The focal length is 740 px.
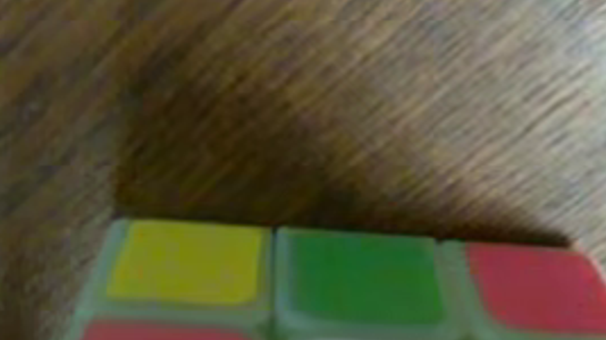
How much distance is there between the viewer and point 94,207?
85 mm

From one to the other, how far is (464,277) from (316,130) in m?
0.022

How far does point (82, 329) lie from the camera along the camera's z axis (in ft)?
0.215

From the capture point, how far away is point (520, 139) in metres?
0.083

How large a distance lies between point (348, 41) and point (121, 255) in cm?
3.2

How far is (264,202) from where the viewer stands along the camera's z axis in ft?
0.280

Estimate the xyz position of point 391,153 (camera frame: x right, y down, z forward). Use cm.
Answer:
(1.0, -0.2, 8.3)

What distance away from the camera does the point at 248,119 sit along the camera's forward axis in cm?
8.1

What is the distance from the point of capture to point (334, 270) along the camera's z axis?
0.253ft

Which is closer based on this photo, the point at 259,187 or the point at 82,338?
the point at 82,338

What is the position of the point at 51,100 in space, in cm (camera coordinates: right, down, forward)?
(-2.7, -0.8, 7.9)

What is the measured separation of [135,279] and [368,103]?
0.031 m

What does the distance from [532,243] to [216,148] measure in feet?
0.128

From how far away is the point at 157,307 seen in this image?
0.226ft

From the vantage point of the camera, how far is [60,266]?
89mm

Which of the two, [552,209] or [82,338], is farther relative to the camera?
[552,209]

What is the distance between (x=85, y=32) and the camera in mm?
76

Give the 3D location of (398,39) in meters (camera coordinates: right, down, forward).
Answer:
(0.010, -0.014, 0.077)
